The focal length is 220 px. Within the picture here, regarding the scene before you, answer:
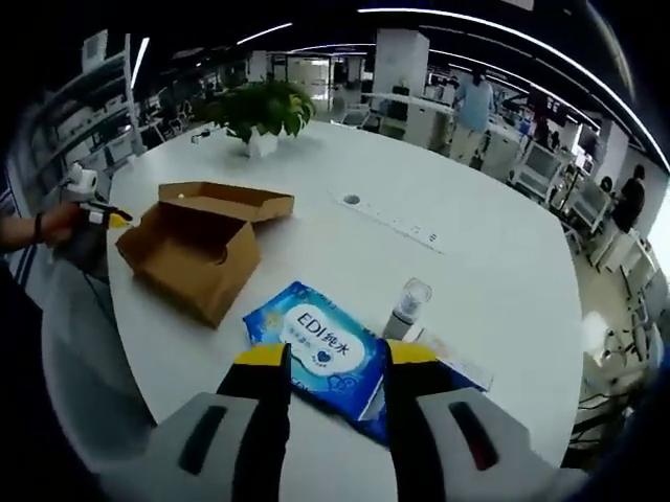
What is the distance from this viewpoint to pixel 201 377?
0.746ft

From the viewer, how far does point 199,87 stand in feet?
12.244

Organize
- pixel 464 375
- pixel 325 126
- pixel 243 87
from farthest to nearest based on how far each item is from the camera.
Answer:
1. pixel 325 126
2. pixel 243 87
3. pixel 464 375

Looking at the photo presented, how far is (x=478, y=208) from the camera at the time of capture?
0.533 metres

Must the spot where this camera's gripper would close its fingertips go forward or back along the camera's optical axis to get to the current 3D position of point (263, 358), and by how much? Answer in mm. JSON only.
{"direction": "back", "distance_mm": 40}

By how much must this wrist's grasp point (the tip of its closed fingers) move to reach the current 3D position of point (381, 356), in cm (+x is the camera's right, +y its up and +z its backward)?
(4.3, -7.3, -10.7)

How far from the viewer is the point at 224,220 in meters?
0.341

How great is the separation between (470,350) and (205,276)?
39.0cm

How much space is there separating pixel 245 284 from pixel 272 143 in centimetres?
59.3

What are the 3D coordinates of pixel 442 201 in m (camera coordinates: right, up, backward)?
(0.290, 0.126, -0.543)

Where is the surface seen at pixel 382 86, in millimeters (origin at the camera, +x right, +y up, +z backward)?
(1105, 3821, -4125)

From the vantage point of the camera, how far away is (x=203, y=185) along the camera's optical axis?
1.663 feet

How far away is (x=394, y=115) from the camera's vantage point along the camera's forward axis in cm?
369.0

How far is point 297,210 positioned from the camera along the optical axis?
0.492 metres

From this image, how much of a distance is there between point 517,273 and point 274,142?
85.7cm

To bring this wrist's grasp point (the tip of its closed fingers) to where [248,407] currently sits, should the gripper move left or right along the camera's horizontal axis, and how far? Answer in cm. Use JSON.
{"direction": "left", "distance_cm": 4.0}

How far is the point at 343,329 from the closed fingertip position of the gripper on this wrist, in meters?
0.139

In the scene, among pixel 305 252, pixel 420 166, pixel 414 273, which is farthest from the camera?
pixel 420 166

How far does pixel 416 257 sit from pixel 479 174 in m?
0.620

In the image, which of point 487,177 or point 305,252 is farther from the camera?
point 487,177

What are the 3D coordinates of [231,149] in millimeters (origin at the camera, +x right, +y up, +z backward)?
(-461, 438, -833)

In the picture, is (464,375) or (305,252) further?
(305,252)

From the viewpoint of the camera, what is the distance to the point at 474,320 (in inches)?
11.73

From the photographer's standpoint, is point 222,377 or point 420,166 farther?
point 420,166

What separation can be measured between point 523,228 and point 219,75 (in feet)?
21.942

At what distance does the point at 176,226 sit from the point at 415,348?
0.536 meters

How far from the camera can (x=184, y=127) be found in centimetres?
381.3
